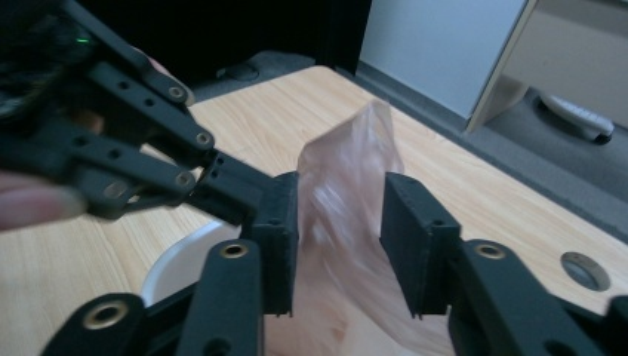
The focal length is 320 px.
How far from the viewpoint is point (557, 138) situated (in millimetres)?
1670

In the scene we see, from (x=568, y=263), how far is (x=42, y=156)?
0.482m

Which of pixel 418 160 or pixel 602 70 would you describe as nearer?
pixel 418 160

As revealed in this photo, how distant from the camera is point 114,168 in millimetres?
103

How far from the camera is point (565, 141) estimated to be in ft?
5.447

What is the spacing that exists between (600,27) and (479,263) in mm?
1536

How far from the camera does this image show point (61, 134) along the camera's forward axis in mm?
99

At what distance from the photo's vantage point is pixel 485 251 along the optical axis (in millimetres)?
67

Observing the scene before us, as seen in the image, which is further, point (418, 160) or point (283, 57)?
point (283, 57)

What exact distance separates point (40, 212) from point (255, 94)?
0.521 meters

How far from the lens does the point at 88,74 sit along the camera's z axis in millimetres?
115

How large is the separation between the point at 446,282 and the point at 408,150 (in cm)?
44.9

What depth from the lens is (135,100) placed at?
0.122 m

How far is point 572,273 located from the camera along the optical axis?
36.3 cm

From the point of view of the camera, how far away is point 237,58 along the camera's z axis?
171.6cm

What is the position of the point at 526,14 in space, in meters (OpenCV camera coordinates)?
(0.837, -0.644, 1.246)

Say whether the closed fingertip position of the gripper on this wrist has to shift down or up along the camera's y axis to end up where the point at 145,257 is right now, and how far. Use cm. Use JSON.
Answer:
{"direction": "down", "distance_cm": 7.4}

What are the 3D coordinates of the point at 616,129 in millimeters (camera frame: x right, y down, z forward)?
(1689, -272, 1772)

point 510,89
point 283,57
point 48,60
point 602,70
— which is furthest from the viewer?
point 283,57

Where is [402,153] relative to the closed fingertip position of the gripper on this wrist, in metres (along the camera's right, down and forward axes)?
(0.129, -0.047, 0.382)

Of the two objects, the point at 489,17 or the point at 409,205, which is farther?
the point at 489,17

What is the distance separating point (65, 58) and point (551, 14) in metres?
1.579

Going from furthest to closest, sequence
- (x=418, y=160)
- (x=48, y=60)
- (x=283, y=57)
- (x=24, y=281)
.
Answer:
1. (x=283, y=57)
2. (x=418, y=160)
3. (x=24, y=281)
4. (x=48, y=60)

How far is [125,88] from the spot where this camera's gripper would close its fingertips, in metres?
0.093

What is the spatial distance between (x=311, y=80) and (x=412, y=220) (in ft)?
1.948

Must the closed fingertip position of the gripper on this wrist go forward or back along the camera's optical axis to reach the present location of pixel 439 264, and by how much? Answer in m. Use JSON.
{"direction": "back", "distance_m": 0.039}

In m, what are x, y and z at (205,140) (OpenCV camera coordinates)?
(-0.045, -0.016, 0.133)
